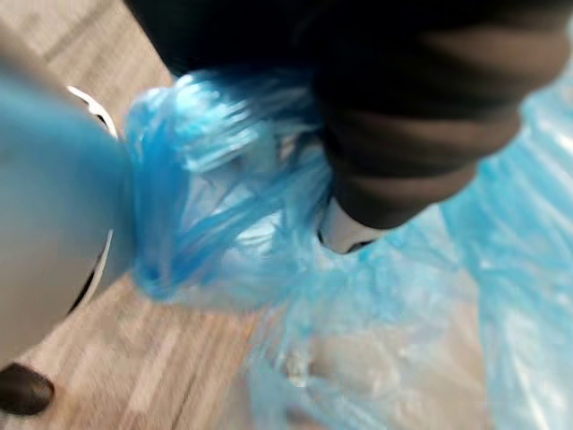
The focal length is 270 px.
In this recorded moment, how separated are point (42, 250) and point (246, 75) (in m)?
0.073

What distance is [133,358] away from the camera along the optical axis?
530 mm

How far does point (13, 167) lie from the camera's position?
0.066m

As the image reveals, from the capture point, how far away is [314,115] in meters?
0.075

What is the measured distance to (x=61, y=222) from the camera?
7.7 centimetres

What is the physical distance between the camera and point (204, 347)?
59.5 centimetres

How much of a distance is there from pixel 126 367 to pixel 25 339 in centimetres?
52.1

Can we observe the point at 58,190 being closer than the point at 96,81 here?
Yes

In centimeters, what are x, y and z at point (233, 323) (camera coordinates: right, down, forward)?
(-14.3, 23.8, 63.1)

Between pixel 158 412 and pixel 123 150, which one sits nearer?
pixel 123 150

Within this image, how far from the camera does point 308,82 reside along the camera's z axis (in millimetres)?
71

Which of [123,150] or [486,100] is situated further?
[123,150]

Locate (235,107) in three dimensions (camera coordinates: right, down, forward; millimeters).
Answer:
(-16, -32, 76)

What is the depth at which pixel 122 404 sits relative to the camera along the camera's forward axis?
1.692 ft

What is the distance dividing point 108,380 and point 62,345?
4.14 inches

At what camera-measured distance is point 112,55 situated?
0.567 metres

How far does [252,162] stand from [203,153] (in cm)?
1.5
